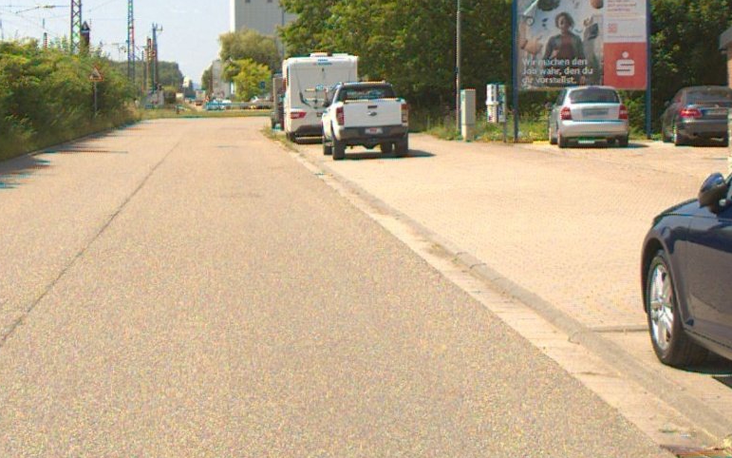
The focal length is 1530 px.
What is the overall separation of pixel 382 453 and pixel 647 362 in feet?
8.67

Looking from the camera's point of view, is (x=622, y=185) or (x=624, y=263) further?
(x=622, y=185)

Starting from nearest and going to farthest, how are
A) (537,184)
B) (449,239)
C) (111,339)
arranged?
(111,339)
(449,239)
(537,184)

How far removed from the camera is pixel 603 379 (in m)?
8.66

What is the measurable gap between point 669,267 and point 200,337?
2904 millimetres

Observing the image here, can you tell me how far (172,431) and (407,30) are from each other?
48.7m

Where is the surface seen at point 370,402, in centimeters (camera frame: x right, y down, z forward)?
(2, 84, 790)

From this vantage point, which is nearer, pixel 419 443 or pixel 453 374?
pixel 419 443

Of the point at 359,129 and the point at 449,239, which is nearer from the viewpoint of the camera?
the point at 449,239

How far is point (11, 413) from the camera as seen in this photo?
24.3ft

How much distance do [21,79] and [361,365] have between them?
3351cm

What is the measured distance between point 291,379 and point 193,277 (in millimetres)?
4652

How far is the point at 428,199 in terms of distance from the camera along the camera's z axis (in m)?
22.6

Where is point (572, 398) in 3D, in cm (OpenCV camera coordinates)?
(106, 82, 807)

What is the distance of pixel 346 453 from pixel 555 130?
33.6m

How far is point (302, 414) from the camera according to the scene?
7.57m

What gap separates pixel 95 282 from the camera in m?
12.5

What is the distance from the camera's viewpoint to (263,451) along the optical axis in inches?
266

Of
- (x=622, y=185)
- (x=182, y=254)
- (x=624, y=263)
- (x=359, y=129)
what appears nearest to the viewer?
(x=624, y=263)

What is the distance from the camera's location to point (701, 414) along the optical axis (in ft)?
25.7

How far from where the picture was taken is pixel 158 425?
7.16m

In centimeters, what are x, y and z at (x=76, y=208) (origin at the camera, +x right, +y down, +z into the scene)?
(-393, -25, 2063)

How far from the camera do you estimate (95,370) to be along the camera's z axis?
28.2ft
